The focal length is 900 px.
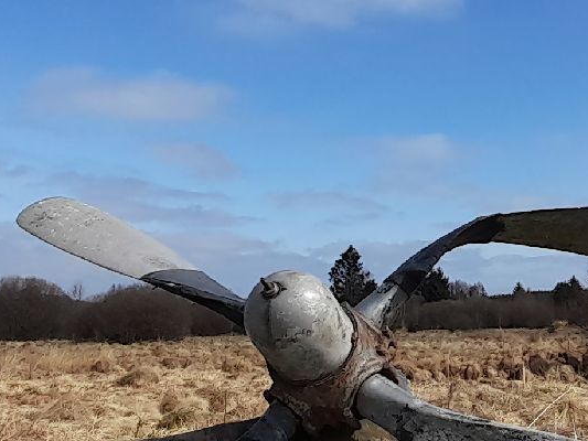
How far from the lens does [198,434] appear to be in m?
4.18

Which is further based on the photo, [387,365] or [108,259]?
[108,259]

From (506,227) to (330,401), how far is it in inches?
46.0

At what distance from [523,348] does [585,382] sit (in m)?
8.78

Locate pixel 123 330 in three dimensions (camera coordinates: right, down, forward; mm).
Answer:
(-6836, 4579, 39046)

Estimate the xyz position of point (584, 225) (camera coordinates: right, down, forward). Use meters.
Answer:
(1.33, 0.02, 3.95)

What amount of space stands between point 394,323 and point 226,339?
32958 mm

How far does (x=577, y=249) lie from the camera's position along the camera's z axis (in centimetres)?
421

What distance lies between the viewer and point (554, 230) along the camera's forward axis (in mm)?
4025

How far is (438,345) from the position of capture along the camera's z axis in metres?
25.8

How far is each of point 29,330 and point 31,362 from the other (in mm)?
21935

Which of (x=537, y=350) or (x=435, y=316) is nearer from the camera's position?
(x=537, y=350)

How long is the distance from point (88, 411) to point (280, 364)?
697 centimetres

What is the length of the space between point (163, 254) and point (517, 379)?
9683mm

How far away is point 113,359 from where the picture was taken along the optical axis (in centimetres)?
2273

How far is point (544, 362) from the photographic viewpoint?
15.0 m

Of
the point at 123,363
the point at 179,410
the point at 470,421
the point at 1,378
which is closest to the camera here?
the point at 470,421

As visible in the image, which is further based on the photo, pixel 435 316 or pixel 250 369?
pixel 435 316

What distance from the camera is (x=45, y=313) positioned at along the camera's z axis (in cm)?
4360

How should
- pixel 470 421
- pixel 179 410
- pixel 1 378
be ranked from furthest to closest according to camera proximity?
pixel 1 378
pixel 179 410
pixel 470 421

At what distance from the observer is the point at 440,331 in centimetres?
3954

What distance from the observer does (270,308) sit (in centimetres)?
341

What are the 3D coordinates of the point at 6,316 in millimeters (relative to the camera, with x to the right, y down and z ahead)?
(-12785, 4426, 43801)
